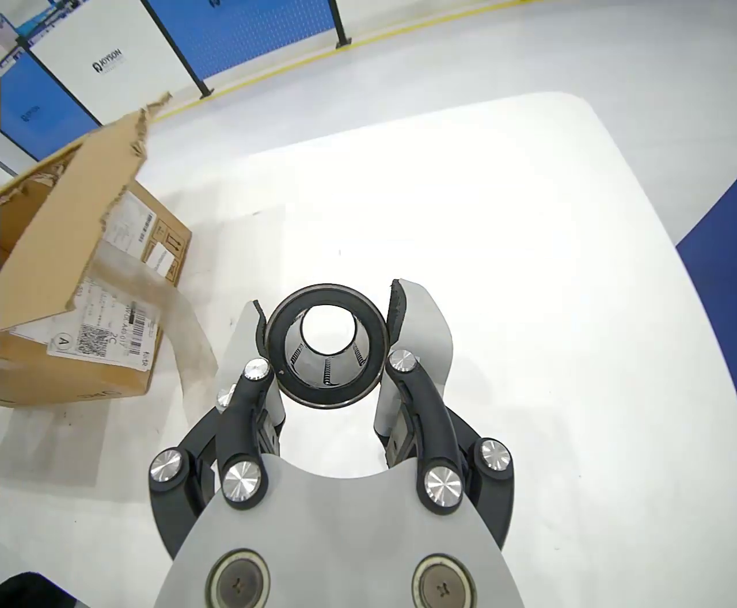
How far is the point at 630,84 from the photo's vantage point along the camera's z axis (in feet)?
3.928

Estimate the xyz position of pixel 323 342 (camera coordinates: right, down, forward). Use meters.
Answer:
(-0.030, 0.045, 0.271)

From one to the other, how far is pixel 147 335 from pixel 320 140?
1.211ft

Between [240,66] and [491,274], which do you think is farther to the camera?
[240,66]

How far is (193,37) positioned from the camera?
217.6 cm

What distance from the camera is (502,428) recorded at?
19.7 centimetres

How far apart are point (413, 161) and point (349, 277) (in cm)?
18.7

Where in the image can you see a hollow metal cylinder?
(327, 357)

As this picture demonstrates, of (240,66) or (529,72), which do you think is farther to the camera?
(240,66)

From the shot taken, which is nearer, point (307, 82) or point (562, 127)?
point (562, 127)

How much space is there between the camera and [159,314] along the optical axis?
335mm

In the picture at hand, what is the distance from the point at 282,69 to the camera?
2.292 m

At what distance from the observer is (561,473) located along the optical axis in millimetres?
175

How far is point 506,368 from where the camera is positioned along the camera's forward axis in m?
0.215

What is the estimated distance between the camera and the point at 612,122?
1127mm

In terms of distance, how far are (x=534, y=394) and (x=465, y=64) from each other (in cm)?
214.1

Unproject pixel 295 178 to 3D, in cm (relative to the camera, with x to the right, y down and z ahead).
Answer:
(-8.8, -17.8, 41.1)

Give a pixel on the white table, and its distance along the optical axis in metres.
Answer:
[461, 202], 0.305 metres

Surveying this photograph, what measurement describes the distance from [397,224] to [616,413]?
255mm
